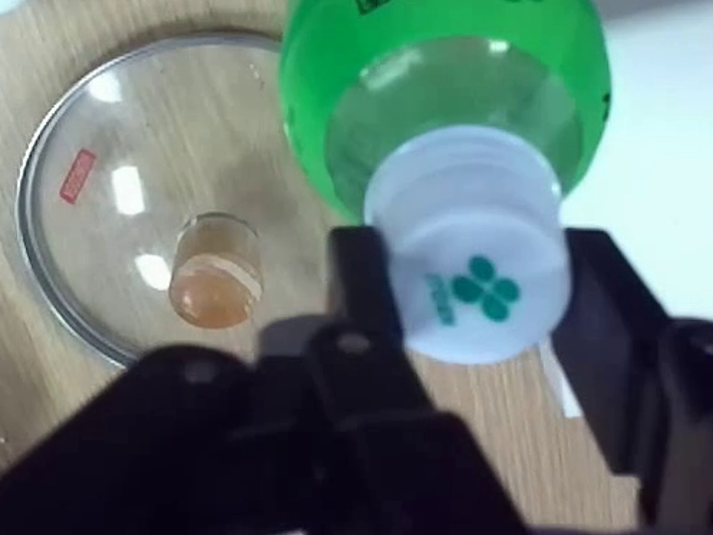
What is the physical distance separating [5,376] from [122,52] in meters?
0.175

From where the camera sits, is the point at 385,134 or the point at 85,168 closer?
the point at 385,134

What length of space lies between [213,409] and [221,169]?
0.329 metres

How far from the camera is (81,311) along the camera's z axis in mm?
465

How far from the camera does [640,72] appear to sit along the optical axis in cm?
37.2

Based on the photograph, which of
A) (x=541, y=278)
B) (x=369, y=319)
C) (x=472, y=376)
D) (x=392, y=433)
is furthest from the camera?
(x=472, y=376)

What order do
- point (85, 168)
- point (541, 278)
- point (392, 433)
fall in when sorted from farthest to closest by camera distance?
point (85, 168) > point (541, 278) > point (392, 433)

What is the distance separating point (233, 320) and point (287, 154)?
77mm

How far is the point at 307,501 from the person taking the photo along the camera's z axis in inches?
4.92

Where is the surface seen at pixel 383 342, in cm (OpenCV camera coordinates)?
(0.3, 0.9, 13.0)

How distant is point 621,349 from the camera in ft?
0.475

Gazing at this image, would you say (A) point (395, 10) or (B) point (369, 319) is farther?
(A) point (395, 10)

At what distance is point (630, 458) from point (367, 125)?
68 mm

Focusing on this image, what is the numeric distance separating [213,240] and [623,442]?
27.0 centimetres

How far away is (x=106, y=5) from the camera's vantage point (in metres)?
0.397

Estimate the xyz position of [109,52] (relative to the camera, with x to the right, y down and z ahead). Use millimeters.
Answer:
(-98, -86, 408)

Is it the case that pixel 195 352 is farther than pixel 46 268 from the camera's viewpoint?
No

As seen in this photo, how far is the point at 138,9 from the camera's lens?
1.310 ft

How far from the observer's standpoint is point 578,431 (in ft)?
1.763

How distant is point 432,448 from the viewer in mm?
102

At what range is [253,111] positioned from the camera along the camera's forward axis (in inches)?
16.62

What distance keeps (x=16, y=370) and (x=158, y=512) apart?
1.337 feet

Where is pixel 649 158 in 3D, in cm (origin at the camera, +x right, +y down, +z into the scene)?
(10.7, -4.1, 39.4)
